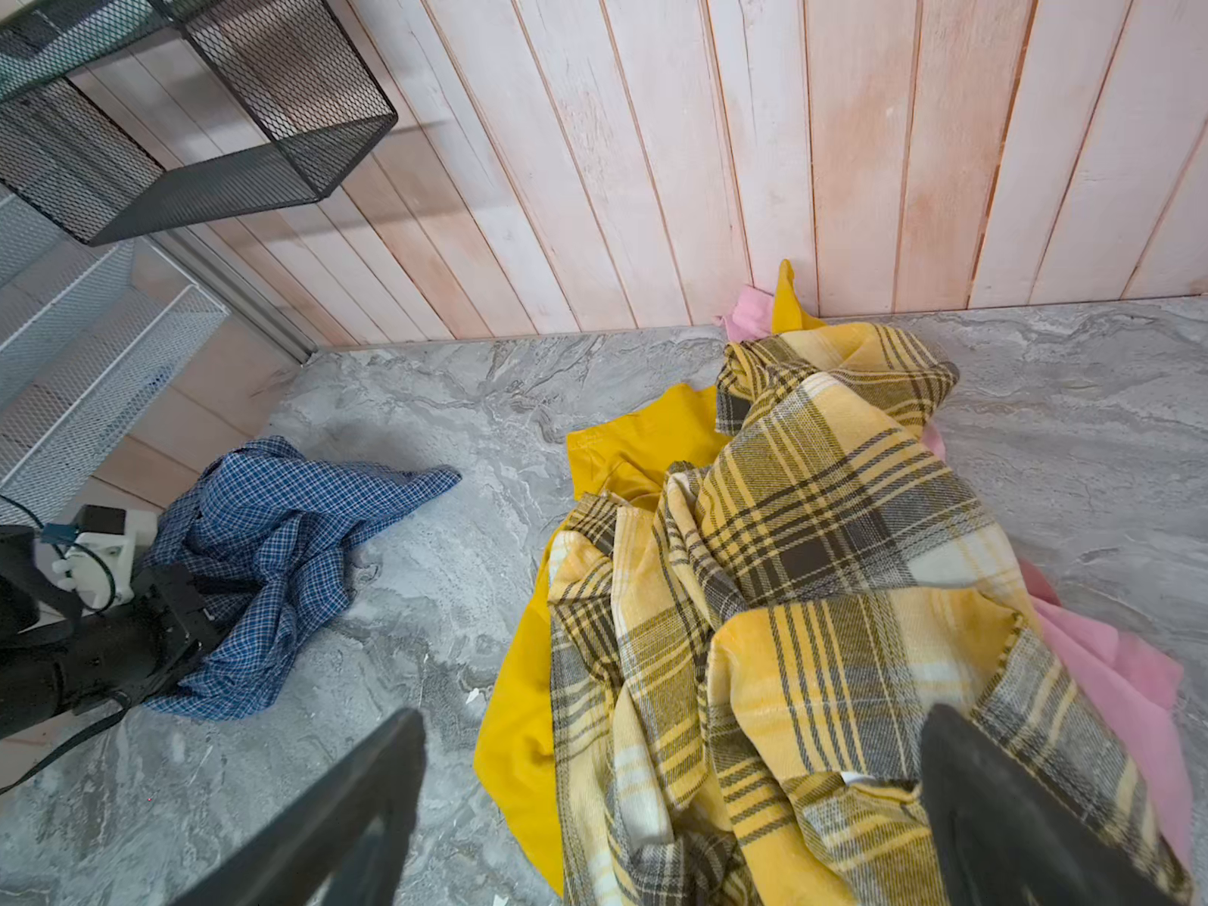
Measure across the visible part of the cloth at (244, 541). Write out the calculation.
Physical span ≈ 18.4 cm
Edges: (186, 493), (334, 616)
Apparent span = √((334 − 186)² + (616 − 493)²) = 192 px
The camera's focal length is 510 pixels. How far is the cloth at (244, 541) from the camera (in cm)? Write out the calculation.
Depth = focal length × physical span ÷ apparent span = 510 × 18.4 ÷ 192 = 48.9 cm
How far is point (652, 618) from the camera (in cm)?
31.4
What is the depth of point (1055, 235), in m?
0.420
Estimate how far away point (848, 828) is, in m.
0.203
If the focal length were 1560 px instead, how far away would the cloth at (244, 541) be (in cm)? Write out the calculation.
Depth = focal length × physical span ÷ apparent span = 1560 × 18.4 ÷ 192 = 149.5 cm
